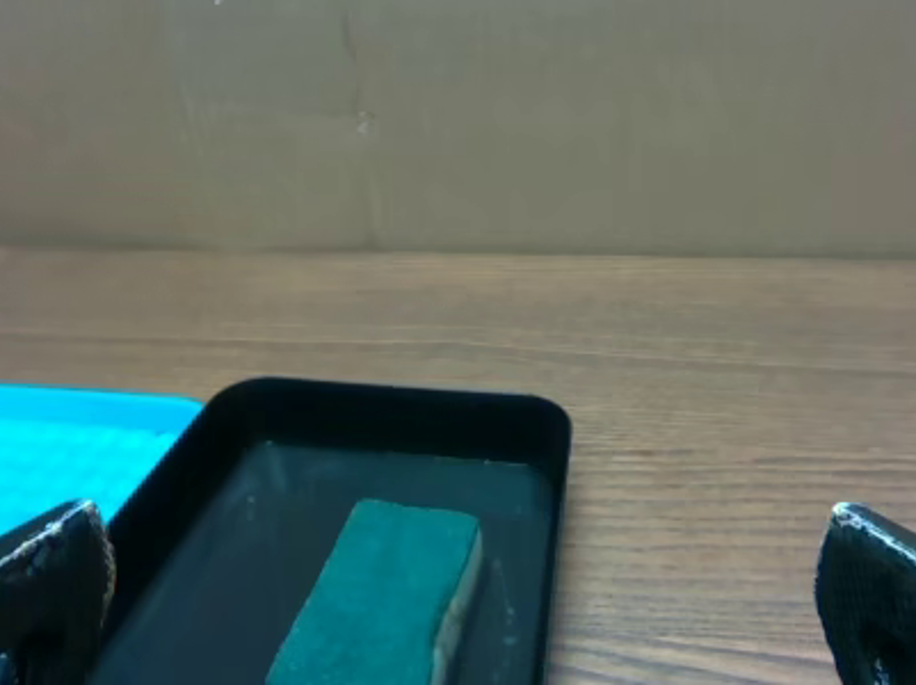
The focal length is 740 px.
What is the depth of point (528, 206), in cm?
62.1
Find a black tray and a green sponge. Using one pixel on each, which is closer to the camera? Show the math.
Black tray: at (295, 446), depth ≈ 40.9 cm
Green sponge: at (378, 626), depth ≈ 26.7 cm
Depths: 26.7 < 40.9
Closer to the camera: green sponge
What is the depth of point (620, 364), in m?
0.472
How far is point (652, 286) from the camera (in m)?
0.570
